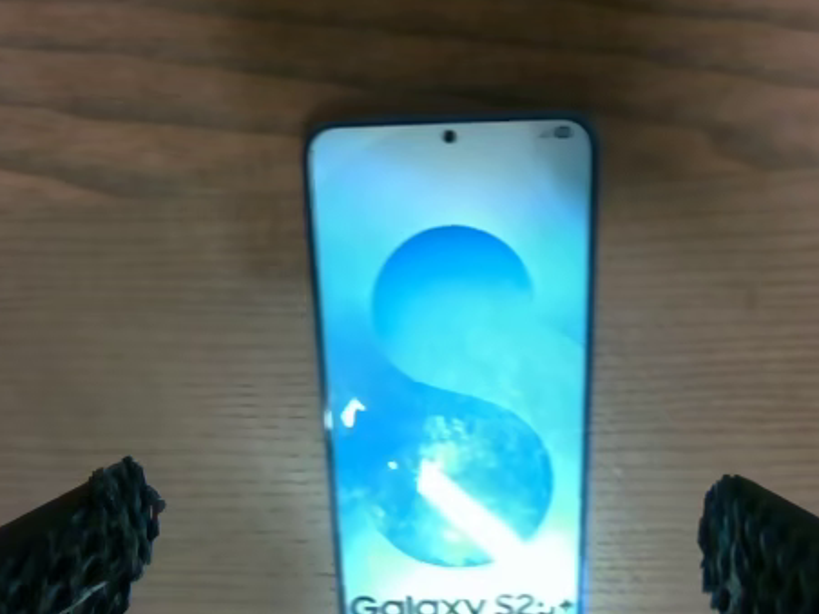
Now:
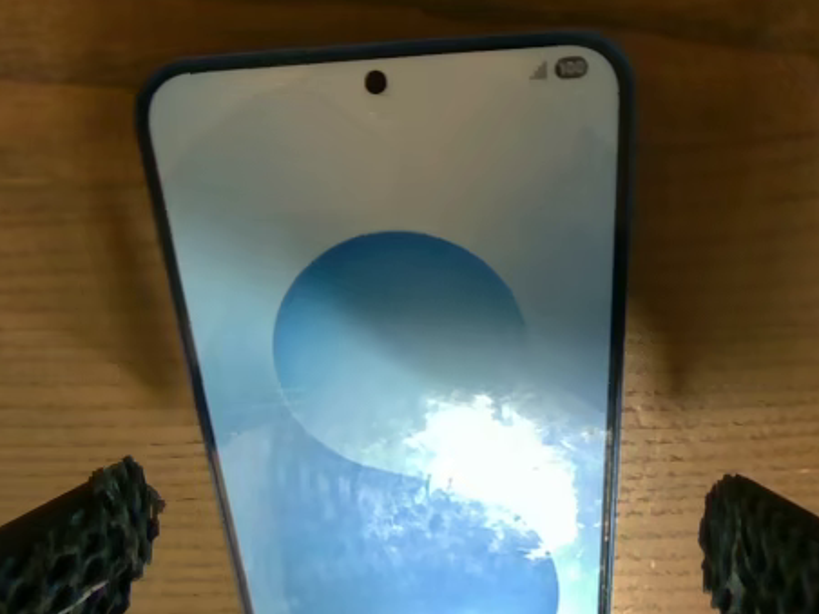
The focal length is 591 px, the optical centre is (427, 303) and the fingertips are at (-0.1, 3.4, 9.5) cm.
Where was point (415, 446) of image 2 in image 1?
[459, 370]
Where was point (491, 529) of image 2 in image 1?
[508, 433]
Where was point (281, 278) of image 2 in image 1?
[382, 253]
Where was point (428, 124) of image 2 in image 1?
[476, 162]
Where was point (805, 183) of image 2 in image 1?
[701, 206]
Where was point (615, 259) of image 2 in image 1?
[586, 248]
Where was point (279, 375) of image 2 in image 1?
[370, 321]
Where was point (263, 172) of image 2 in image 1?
[377, 189]
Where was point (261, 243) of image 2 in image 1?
[371, 231]
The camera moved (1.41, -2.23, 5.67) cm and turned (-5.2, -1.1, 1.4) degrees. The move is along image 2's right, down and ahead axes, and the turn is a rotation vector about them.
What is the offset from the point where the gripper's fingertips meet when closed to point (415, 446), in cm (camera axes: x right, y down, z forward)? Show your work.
Match in image 1: (459, 370)
Lens distortion: small
Without the rotation = (459, 370) rotated by (5.2, 1.1, -1.4) degrees = (471, 315)
Shift in y = 315 - 446 = -131 px
Pixels from centre = 315 - 303 = 12 px
Depth = (focal length · move down - pixels from centre · move ahead) / shift = (591 · (-2.23) - 12 · 5.67) / (-131) = (-1317.93 - 68.04) / (-131) = -1385.97 / (-131) = 10.6 cm
Right of the camera = (x - centre x) · depth / focal length = (415 - 427) · 10.6 / 591 = -0.2 cm
Down from the camera = (y - centre y) · depth / focal length = (446 - 303) · 10.6 / 591 = 2.6 cm
From the fingertips = (right, down, depth) - fingertips = (-0.2, 2.6, 10.6) - (-0.1, 3.4, 9.5) = (-0.1, -0.8, 1.1) cm
Between the fingers? maybe
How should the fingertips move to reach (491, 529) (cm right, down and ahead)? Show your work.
Match in image 1: (508, 433)
Lens distortion: small
Without the rotation = (508, 433) rotated by (5.2, 1.1, -1.4) degrees = (521, 376)
Shift in y = 376 - 529 = -153 px
Pixels from centre = 376 - 303 = 73 px
Depth = (focal length · move down - pixels from centre · move ahead) / shift = (591 · (-2.23) - 73 · 5.67) / (-153) = (-1317.93 - 413.91) / (-153) = -1731.84 / (-153) = 11.3 cm
Right of the camera = (x - centre x) · depth / focal length = (491 - 427) · 11.3 / 591 = 1.2 cm
Down from the camera = (y - centre y) · depth / focal length = (529 - 303) · 11.3 / 591 = 4.3 cm
From the fingertips = (right, down, depth) - fingertips = (1.2, 4.3, 11.3) - (-0.1, 3.4, 9.5) = (1.3, 0.9, 1.8) cm
Between the fingers? maybe
